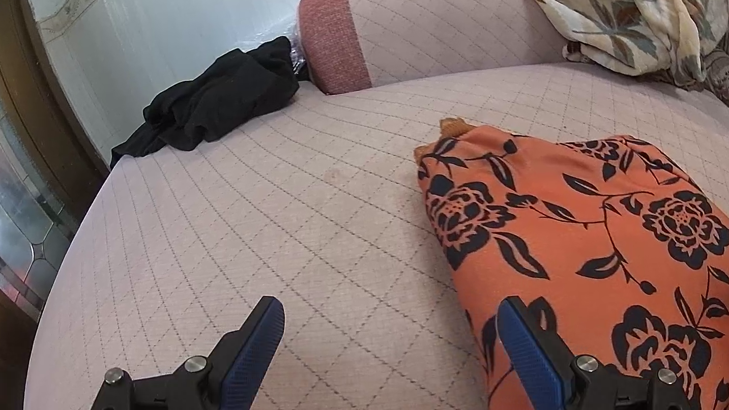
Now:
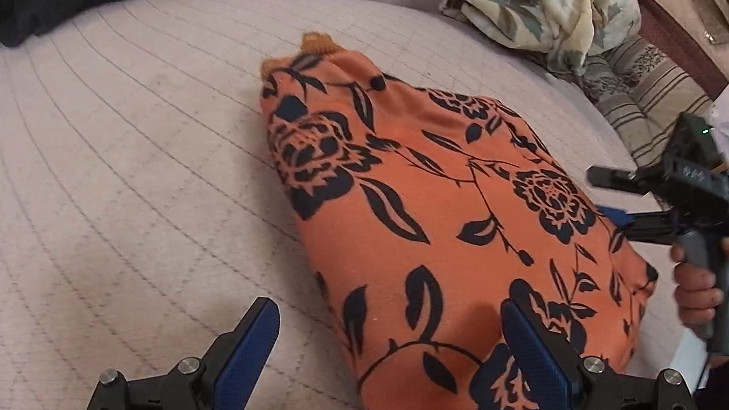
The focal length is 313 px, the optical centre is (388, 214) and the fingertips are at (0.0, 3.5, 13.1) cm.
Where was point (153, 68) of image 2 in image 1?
[326, 164]
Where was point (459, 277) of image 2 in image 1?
[574, 306]
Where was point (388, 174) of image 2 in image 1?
[520, 226]
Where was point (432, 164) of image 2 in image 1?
[564, 212]
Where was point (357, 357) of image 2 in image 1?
[490, 378]
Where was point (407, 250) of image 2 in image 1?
[529, 285]
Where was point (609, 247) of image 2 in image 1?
out of view
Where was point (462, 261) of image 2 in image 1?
[579, 292]
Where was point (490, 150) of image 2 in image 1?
[626, 184]
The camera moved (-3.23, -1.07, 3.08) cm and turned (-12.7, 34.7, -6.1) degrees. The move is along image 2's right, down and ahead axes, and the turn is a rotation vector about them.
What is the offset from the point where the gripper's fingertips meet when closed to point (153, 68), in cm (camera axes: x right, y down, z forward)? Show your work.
Match in image 1: (326, 164)
Lens distortion: too large to triangulate
Depth ≈ 18.6 cm
Right of the camera ≈ -19.8 cm
Down from the camera ≈ -12.3 cm
Offset = (right, down, depth) − fingertips = (-19.8, -12.3, 18.6) − (0.0, 3.5, 13.1) = (-19.8, -15.8, 5.5) cm
If I closed now, would that point be between the fingertips? no
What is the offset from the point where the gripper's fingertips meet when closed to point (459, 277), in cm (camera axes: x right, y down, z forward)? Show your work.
Match in image 1: (574, 306)
Lens distortion: too large to triangulate
Depth ≈ 12.2 cm
Right of the camera = (x − centre x) × depth / focal length = (459 − 388) × 12.2 / 313 = 2.8 cm
Down from the camera = (y − centre y) × depth / focal length = (277 − 214) × 12.2 / 313 = 2.5 cm
Offset = (right, down, depth) − fingertips = (2.8, 2.5, 12.2) − (0.0, 3.5, 13.1) = (2.8, -1.0, -0.9) cm
If I closed now, would that point be between the fingertips? maybe
